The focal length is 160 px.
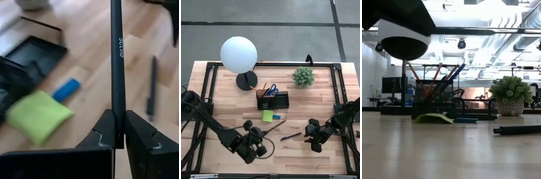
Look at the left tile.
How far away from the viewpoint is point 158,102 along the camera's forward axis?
257 mm

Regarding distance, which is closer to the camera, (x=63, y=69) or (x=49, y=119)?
(x=49, y=119)

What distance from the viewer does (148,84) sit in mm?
280

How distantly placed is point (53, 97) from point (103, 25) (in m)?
0.228

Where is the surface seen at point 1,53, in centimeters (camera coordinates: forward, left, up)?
(35.7, 18.0, 7.3)

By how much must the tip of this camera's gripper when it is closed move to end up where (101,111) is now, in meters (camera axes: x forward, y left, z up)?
(0.151, 0.005, -0.015)

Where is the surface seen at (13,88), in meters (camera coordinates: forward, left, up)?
(0.277, 0.121, 0.001)

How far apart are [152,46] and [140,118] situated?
298 millimetres

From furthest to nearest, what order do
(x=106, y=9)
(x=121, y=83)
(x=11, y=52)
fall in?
(x=106, y=9) → (x=11, y=52) → (x=121, y=83)

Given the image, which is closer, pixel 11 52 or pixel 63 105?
pixel 63 105

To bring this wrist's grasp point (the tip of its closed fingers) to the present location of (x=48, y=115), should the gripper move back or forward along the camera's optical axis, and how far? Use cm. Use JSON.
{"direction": "forward", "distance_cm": 14.1}

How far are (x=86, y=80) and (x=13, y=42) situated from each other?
20.1 centimetres

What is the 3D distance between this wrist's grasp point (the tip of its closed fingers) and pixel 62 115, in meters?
0.155

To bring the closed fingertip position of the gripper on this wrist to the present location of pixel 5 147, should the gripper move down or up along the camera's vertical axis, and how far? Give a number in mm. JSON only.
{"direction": "down", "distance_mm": 61}

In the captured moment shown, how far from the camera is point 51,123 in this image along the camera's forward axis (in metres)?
0.236

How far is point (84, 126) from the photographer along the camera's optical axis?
0.246 m

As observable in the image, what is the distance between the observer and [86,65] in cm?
32.1

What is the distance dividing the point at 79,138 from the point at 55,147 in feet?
0.115

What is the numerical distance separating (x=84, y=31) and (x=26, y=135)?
0.846 ft

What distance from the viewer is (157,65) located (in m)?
0.306

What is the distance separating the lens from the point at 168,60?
12.22 inches

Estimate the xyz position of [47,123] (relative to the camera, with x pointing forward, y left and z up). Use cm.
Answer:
(23.9, 5.9, -4.8)

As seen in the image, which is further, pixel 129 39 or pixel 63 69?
pixel 129 39

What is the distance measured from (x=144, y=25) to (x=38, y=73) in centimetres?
27.7

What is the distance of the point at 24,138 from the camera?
245mm

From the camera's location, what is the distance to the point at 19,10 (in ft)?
1.510

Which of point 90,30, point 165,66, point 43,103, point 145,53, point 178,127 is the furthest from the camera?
point 90,30
